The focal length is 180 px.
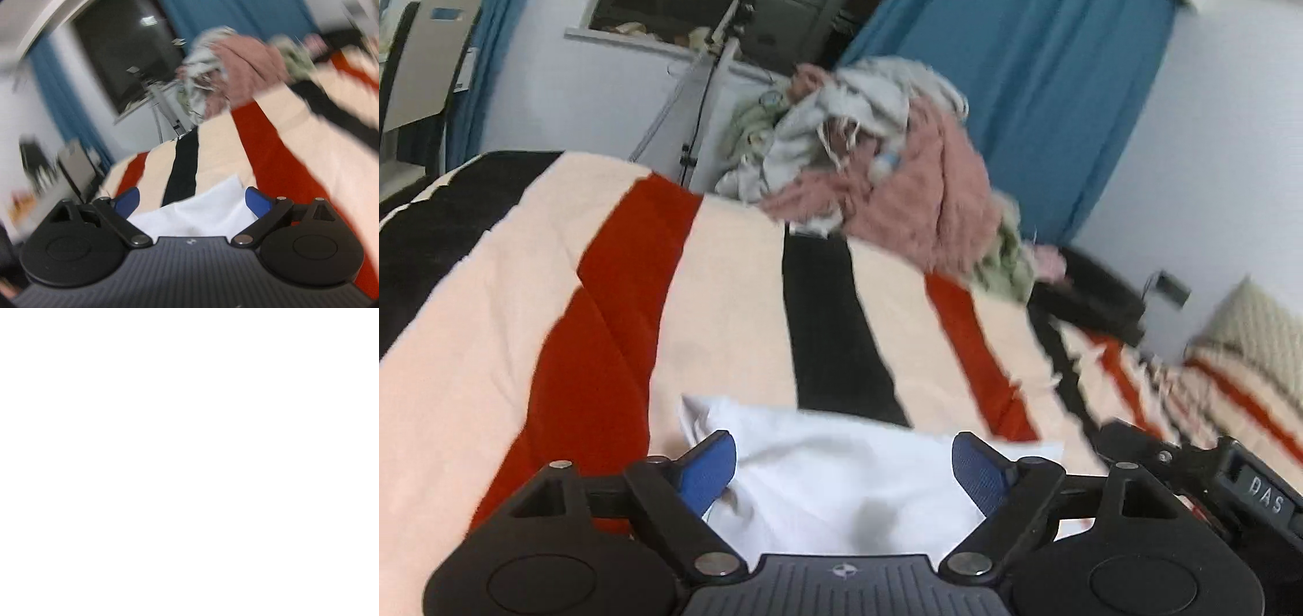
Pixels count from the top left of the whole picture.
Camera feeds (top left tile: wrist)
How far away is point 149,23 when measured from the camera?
1.44 metres

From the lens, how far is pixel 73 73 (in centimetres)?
152.5

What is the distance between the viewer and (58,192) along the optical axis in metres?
1.02

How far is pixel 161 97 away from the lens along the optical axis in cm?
133.2

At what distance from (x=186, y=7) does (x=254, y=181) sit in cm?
162.6

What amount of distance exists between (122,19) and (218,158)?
1910 millimetres

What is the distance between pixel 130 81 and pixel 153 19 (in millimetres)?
715

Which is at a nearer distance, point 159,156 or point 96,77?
point 159,156

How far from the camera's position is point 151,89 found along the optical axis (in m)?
1.28

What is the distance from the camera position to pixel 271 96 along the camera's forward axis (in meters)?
0.48

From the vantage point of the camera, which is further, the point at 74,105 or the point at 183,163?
the point at 74,105

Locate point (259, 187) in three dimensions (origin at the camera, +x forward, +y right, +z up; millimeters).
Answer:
(249, 102, -62)

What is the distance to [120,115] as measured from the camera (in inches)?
67.91

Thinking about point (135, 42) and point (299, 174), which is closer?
point (299, 174)

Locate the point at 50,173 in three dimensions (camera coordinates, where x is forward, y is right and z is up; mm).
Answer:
(1327, -1425, -268)

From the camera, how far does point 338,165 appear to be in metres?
0.20

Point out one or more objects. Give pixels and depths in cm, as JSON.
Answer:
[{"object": "bed cover", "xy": [296, 165], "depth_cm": 24.7}]

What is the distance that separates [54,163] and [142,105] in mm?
1145
